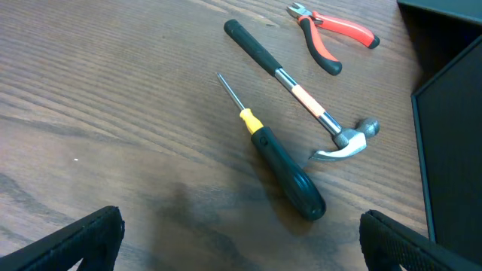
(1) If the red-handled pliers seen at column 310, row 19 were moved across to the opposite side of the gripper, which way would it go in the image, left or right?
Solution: left
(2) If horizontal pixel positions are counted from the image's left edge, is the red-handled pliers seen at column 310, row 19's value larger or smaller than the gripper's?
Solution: larger
